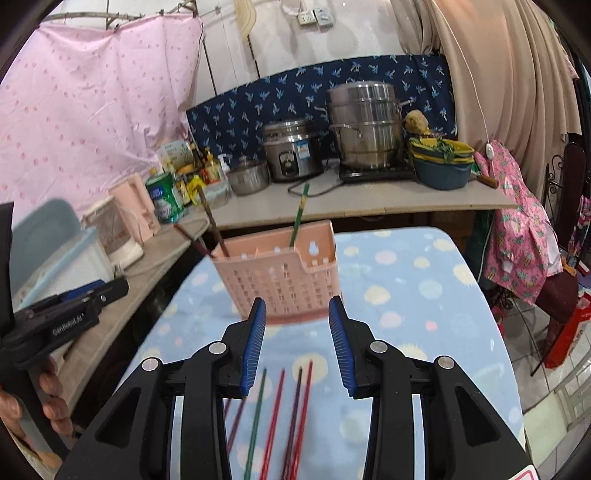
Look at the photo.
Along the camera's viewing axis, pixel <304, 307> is 36.6 centimeters out.
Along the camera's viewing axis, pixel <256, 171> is 90.5 centimeters out.
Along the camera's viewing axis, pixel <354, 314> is 36.7 centimeters out.
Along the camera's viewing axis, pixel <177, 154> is 106.4 centimeters out.
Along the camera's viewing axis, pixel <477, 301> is 30.5 centimeters out.
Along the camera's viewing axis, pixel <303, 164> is 89.7 centimeters out.
